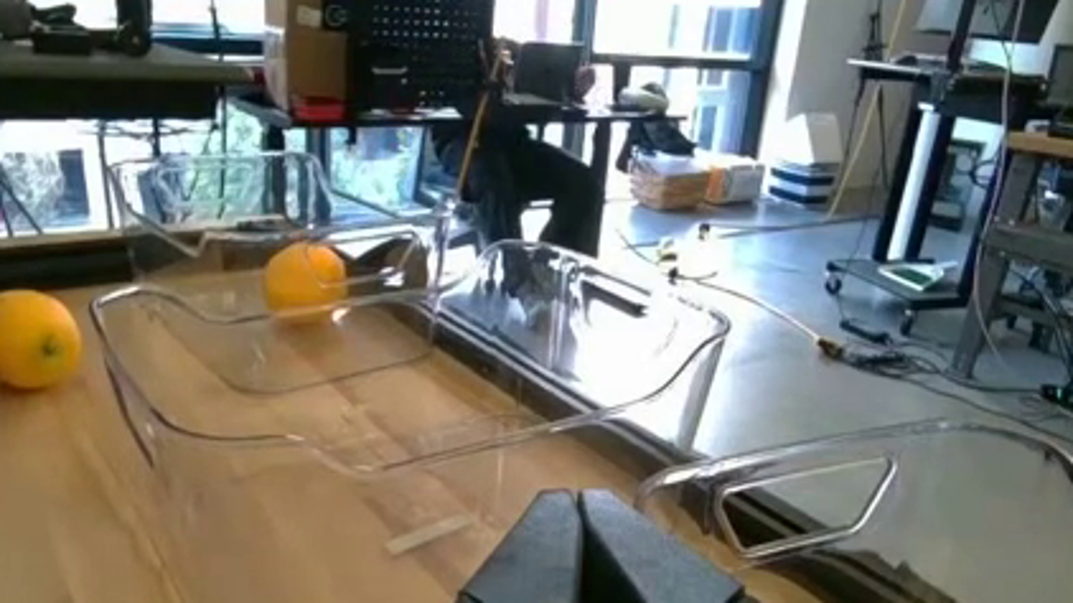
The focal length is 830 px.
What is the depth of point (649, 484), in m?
0.43
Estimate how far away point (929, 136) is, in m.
3.92
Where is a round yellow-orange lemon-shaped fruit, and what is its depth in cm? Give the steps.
Position in the image: (21, 334)
Endpoints: (22, 291), (22, 388)
Size in pixels = 388 - 291 = 97 px
Real size ≈ 5.8 cm
Distance = focal length × real size / size in pixels = 830 × 5.8 / 97 = 49.6 cm
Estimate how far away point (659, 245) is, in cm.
451.3
